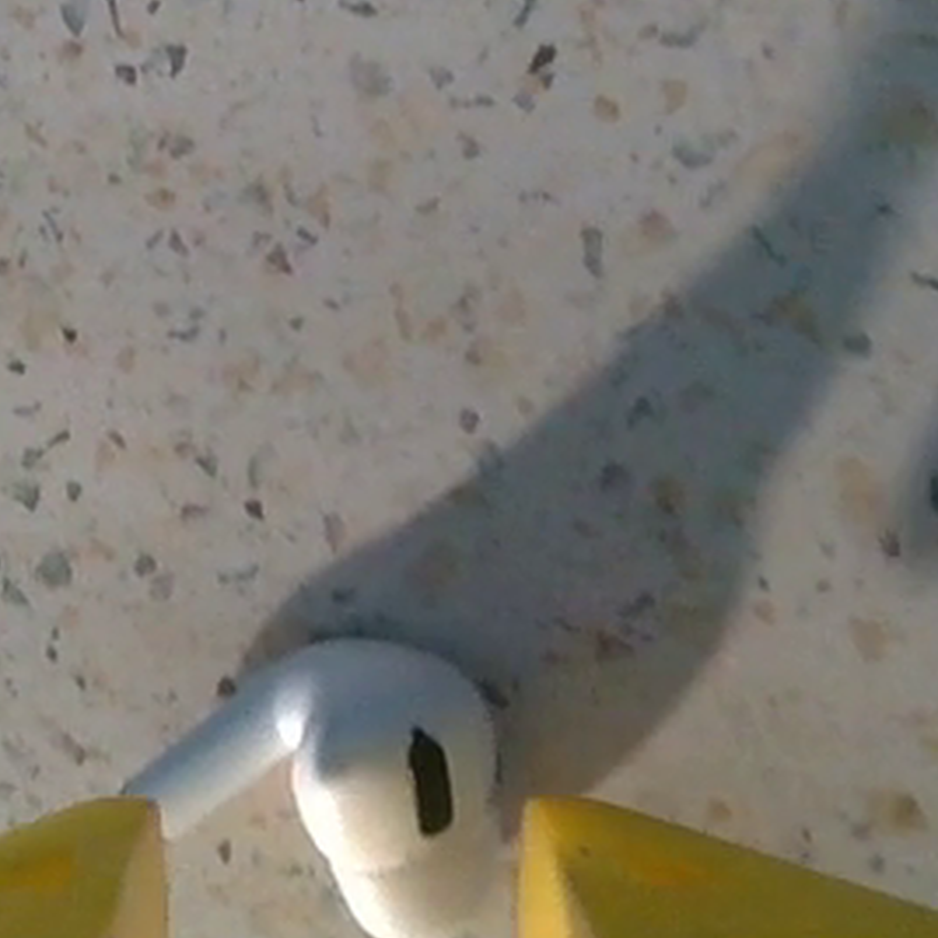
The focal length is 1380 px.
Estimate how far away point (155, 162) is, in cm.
11.4
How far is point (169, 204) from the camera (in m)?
0.114
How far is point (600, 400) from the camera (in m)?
0.101
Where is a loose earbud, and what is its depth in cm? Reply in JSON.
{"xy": [393, 778], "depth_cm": 9.5}
